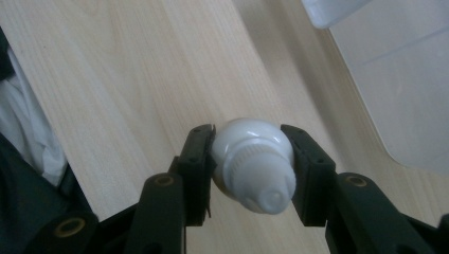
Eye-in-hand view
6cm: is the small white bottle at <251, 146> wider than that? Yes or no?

No

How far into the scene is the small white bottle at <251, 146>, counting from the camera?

7.8cm

